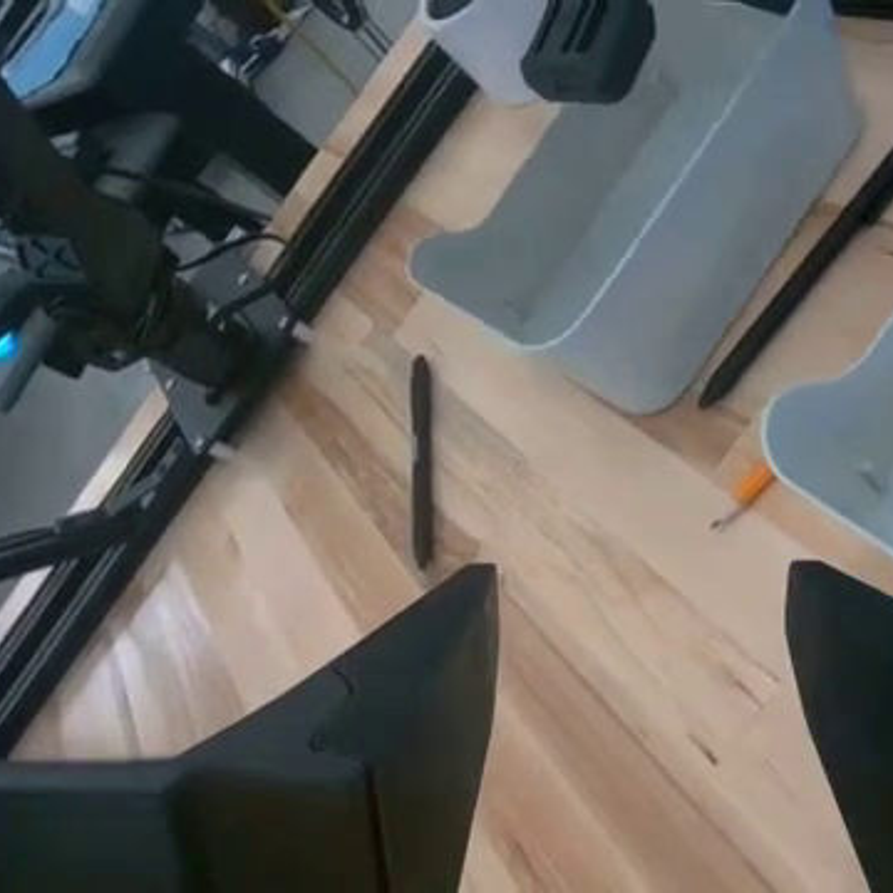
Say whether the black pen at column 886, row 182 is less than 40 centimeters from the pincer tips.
Yes
